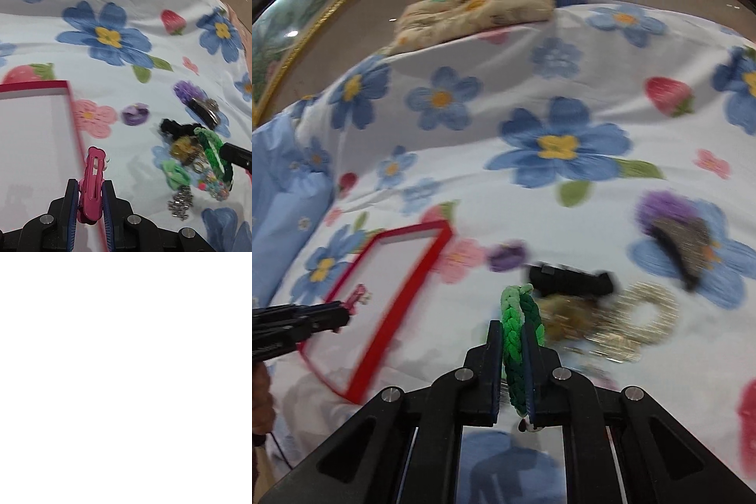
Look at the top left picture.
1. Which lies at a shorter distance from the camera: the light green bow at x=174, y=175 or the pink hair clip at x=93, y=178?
The pink hair clip
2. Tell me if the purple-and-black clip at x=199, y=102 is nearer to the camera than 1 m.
Yes
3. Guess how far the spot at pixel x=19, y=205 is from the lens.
0.155 m
